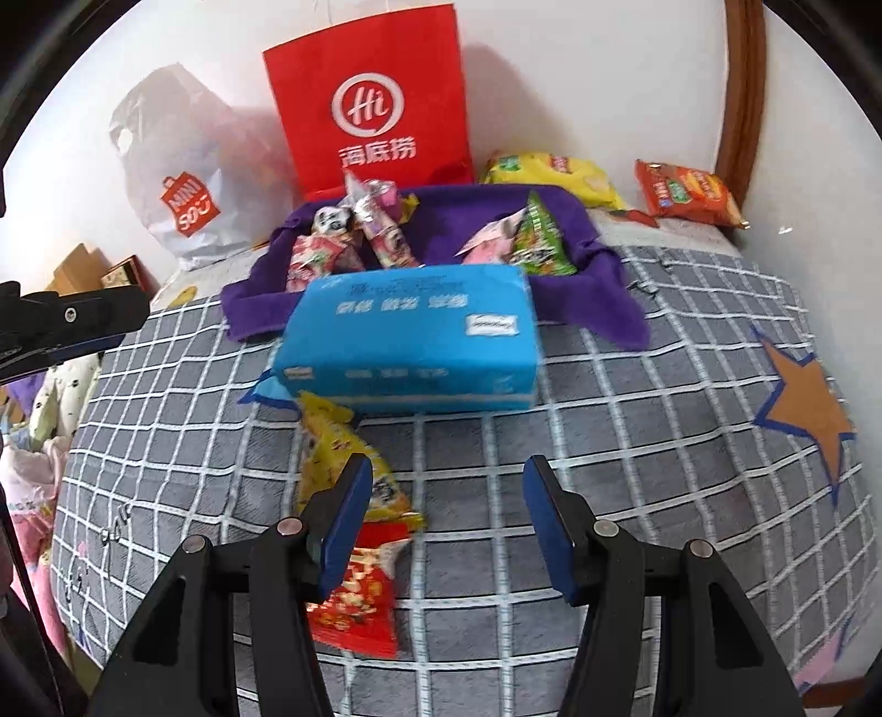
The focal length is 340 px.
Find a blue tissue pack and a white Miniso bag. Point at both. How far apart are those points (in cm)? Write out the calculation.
Blue tissue pack: pixel (430, 340), depth: about 17.9 cm
White Miniso bag: pixel (206, 185), depth: about 30.3 cm
Difference across the image: about 37.6 cm
Depth difference = 30.3 - 17.9 = 12.4 cm
Straight-line distance = sqrt(difference across the image^2 + depth difference^2) = sqrt(37.6^2 + 12.4^2) = 39.6 cm
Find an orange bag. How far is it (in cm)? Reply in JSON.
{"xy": [684, 192], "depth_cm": 35.3}
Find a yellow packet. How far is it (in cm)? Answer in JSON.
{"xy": [580, 177], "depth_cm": 36.8}
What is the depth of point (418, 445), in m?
0.203
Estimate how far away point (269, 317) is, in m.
0.254
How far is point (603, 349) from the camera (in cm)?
23.5
